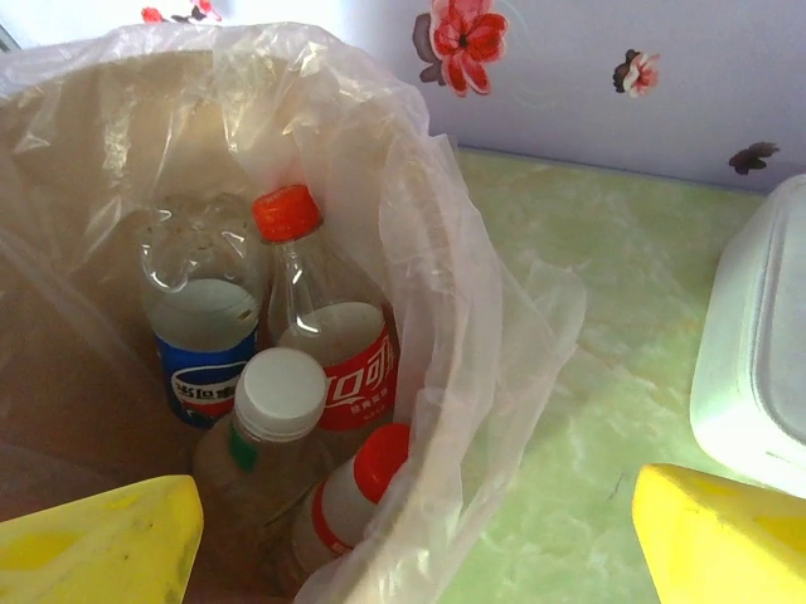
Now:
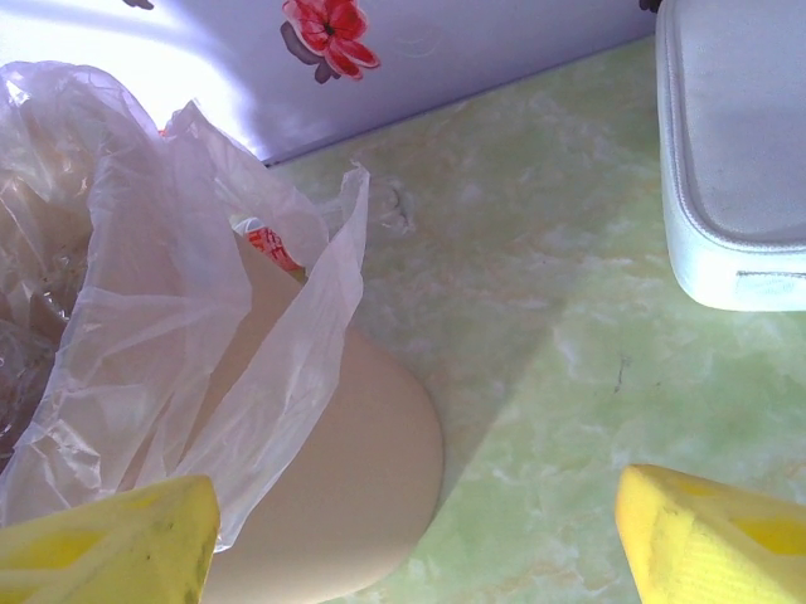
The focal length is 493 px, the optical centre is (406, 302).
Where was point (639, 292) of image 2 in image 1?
[654, 417]
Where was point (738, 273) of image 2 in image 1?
[767, 452]
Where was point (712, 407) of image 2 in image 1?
hidden
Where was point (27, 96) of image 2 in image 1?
[317, 68]
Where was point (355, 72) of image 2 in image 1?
[461, 89]
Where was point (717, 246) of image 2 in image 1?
[770, 429]
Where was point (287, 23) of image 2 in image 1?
[428, 15]
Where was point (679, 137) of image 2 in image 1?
[764, 319]
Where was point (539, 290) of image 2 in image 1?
[567, 378]
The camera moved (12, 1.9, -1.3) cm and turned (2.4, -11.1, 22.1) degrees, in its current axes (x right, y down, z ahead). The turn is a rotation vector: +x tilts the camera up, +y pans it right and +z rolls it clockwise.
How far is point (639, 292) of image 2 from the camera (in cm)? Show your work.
Same point in image 1: (654, 417)
Lens distortion: small
Corrected for the turn = (654, 417) rotated by (-2.4, 11.1, -22.1) degrees = (824, 319)
Parallax in x = 824 - 639 = 185 px
Pixels from centre = 824 - 406 = 418 px
Depth = (focal length * move right - pixels from centre * move ahead) / parallax = (493 * 12 - 418 * (-1.3)) / 185 = (5916 - (-543.4)) / 185 = 6459.4 / 185 = 34.9 cm
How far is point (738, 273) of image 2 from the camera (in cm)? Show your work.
Same point in image 1: (767, 452)
Lens distortion: small
Corrected for the turn = (767, 452) rotated by (-2.4, 11.1, -22.1) degrees = (987, 307)
Parallax in x = 987 - 738 = 249 px
Pixels from centre = 987 - 406 = 581 px
Depth = (focal length * move right - pixels from centre * move ahead) / parallax = (493 * 12 - 581 * (-1.3)) / 249 = (5916 - (-755.3)) / 249 = 6671.3 / 249 = 26.8 cm
